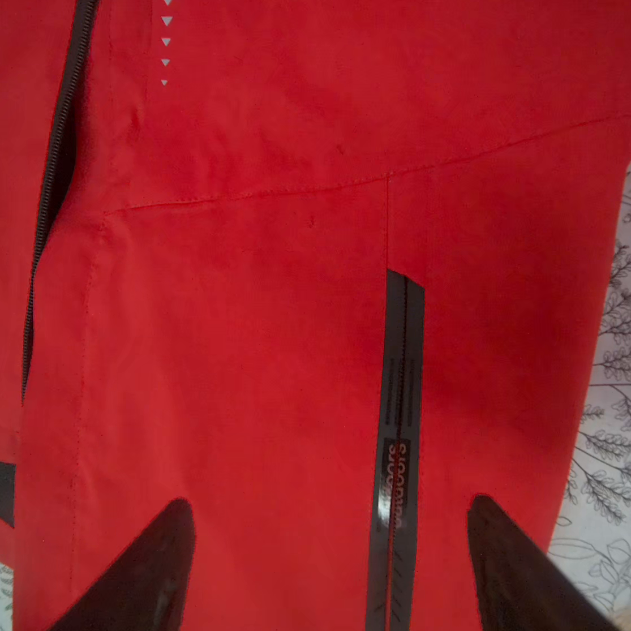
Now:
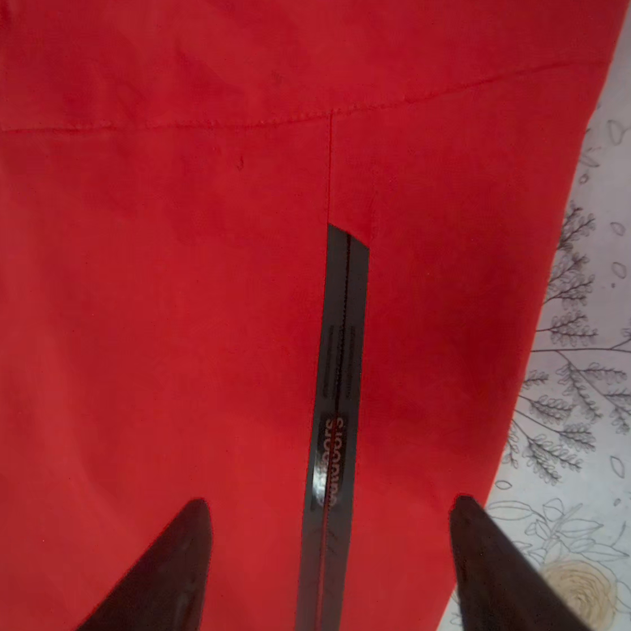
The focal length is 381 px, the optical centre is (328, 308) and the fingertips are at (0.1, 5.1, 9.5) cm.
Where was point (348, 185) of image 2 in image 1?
[404, 235]
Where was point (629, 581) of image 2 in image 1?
out of view
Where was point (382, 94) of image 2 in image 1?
[431, 157]
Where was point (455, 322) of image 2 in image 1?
[508, 354]
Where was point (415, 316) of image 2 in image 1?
[463, 351]
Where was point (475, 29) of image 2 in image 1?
[507, 96]
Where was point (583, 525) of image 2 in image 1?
out of view
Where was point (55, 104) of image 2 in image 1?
[169, 185]
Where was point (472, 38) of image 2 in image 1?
[506, 104]
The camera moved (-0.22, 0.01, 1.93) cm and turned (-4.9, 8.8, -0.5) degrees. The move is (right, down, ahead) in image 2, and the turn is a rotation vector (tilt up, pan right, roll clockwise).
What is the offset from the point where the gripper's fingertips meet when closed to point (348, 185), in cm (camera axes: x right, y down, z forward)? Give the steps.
Match in image 1: (404, 235)
Lens distortion: small, but non-square pixels can throw off triangulation
Depth by eye ≈ 12.8 cm
Right of the camera ≈ 0.7 cm
Down from the camera ≈ -3.9 cm
Offset = (right, down, depth) - fingertips = (0.7, -3.9, 12.8) - (0.1, 5.1, 9.5) = (0.6, -9.0, 3.3) cm
Between the fingers? no
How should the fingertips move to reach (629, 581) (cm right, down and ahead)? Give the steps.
Match in image 1: out of view, so can't triangulate
Depth by eye ≈ 16.5 cm
Right of the camera ≈ 13.1 cm
Down from the camera ≈ 11.1 cm
Offset = (right, down, depth) - fingertips = (13.1, 11.1, 16.5) - (0.1, 5.1, 9.5) = (13.0, 6.0, 7.0) cm
Between the fingers? no
